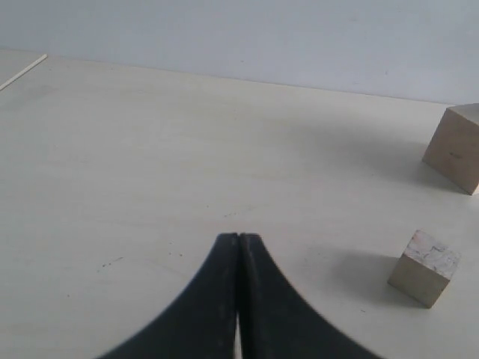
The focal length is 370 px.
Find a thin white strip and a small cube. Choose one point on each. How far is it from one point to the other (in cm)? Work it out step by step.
Thin white strip: at (42, 57), depth ≈ 64.4 cm
Small cube: at (426, 265), depth ≈ 29.7 cm
Gap across the image ≈ 55.6 cm
Depth gap = 64.4 - 29.7 = 34.7 cm
Distance = √(gap across the image² + depth gap²) = √(55.6² + 34.7²) = 65.5 cm
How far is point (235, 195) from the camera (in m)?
0.40
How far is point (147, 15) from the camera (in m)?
0.60
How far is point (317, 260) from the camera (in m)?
0.34
